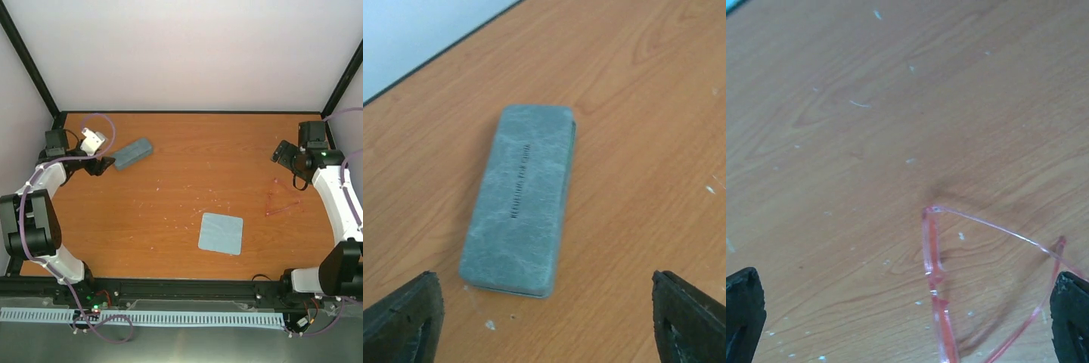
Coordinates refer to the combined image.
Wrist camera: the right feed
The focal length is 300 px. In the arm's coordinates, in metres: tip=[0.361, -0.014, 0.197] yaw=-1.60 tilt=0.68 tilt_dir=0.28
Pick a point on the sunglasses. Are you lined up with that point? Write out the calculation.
Sunglasses: at (931, 257)
Where the gripper would land, going straight down: (958, 245)
Gap right in the image ≈ -0.025 m
Gap up in the image ≈ -0.011 m
Image right, in the arm's axes = (cos(yaw), sin(yaw)) = (cos(-1.60), sin(-1.60)) = (-0.029, -1.000)
Image up, in the arm's axes = (-sin(yaw), cos(yaw)) = (1.000, -0.029)
Move = gap right * image right + gap up * image up = -0.025 * (-0.029, -1.000) + (-0.011) * (1.000, -0.029) = (-0.010, 0.025) m
Target = tip + move = (0.361, -0.014) + (-0.010, 0.025) = (0.351, 0.011) m
Length of the move = sqrt((-0.010)^2 + 0.025^2) = 0.027 m
Lined up (within 0.02 m)? 0.027 >= 0.02, so no
